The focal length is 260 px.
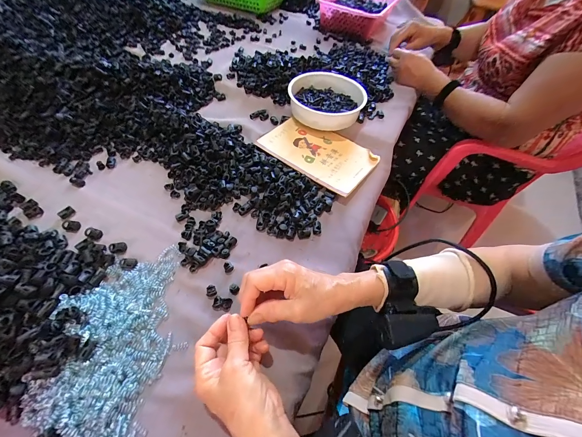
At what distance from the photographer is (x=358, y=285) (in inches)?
11.31

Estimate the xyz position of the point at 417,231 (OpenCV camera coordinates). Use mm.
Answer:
(712, 75, 1453)

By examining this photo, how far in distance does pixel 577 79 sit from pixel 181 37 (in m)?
0.903

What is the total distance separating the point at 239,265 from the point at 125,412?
191mm

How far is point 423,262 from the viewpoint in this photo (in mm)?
324

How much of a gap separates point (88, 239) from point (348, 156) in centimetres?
44.6

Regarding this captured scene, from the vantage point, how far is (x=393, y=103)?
639 mm

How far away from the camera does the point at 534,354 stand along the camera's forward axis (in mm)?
202

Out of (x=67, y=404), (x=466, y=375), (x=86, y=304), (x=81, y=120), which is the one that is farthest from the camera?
(x=81, y=120)

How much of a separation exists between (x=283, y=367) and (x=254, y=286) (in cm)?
11.0

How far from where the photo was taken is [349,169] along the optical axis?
1.603ft

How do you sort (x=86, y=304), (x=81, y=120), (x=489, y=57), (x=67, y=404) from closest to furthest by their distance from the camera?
(x=67, y=404) → (x=86, y=304) → (x=81, y=120) → (x=489, y=57)

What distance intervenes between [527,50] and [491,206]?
0.431 metres

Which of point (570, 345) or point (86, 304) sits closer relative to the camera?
point (570, 345)

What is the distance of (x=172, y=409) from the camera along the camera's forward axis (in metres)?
0.267

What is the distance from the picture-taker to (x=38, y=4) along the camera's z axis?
0.575 metres

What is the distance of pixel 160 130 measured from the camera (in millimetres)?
484

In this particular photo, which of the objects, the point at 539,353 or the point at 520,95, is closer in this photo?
the point at 539,353

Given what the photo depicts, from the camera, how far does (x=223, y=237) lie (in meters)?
0.380

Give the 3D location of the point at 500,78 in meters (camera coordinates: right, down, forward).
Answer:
(0.479, -0.320, 0.591)

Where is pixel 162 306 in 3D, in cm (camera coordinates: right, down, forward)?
(-16.1, 11.0, 32.4)

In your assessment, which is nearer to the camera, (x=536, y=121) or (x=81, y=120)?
(x=81, y=120)

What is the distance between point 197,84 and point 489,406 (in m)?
0.705
